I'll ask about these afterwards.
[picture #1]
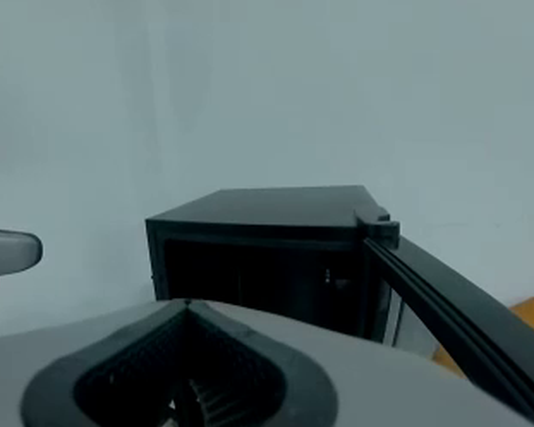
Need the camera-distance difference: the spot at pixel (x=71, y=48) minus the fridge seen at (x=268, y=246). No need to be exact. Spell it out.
eleven centimetres
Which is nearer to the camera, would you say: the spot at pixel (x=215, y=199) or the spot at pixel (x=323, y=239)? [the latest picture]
the spot at pixel (x=323, y=239)
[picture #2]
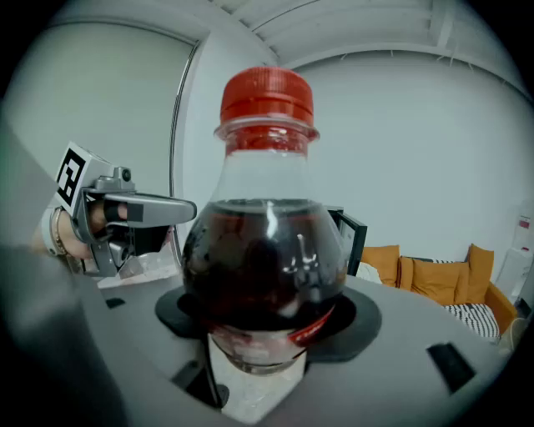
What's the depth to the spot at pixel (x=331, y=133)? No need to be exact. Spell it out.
one hundred eight centimetres
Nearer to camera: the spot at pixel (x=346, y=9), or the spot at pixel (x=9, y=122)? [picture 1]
the spot at pixel (x=9, y=122)
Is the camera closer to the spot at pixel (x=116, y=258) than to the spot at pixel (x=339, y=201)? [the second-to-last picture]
no
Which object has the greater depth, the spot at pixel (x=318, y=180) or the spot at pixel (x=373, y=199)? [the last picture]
the spot at pixel (x=318, y=180)
